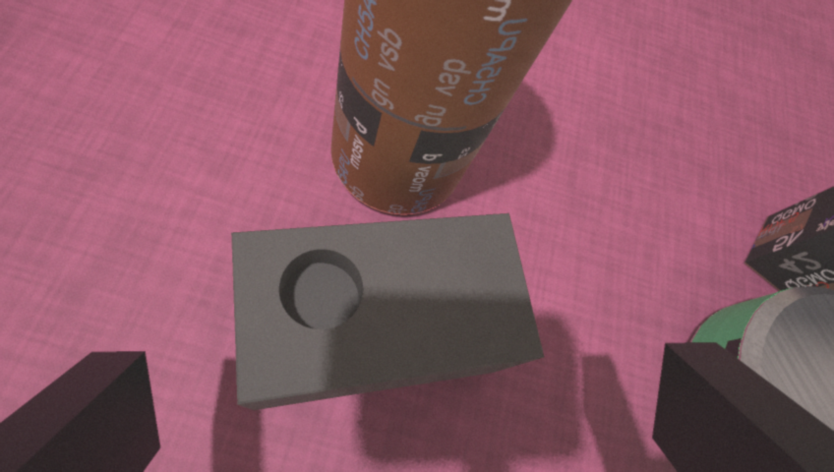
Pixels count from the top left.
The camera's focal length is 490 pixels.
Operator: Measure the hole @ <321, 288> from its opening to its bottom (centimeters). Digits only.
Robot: 1.2
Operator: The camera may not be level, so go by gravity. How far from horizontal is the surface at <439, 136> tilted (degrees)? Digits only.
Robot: 90
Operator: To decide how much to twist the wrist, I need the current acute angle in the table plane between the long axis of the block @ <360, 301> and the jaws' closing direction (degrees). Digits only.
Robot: 8
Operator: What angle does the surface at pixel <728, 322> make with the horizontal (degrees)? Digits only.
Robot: 89
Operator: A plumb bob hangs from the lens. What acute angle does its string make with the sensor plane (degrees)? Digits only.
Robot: 65
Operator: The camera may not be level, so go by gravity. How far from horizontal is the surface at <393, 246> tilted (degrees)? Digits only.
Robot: 0
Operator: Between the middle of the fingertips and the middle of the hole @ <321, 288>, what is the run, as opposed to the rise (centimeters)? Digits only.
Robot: 3.4
